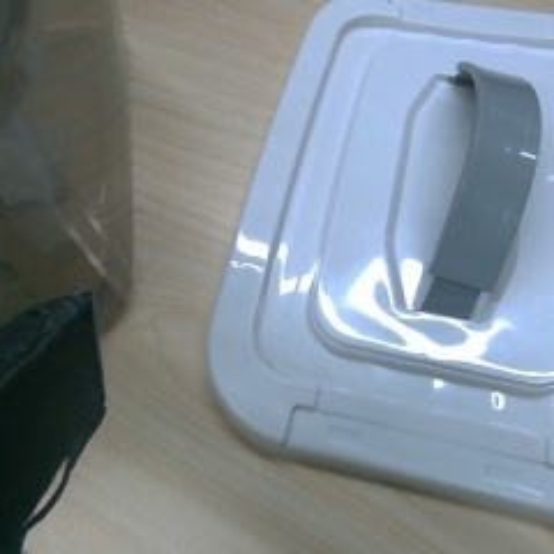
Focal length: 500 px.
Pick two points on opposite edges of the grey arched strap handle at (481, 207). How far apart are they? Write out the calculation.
True span ≈ 9.8 cm
Edges: (466, 319), (500, 75)
Span in the image = √((500 − 466)² + (319 − 75)²) = 246 px
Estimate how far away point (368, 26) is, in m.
0.264
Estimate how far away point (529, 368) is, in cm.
18.1
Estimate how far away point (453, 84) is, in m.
0.244
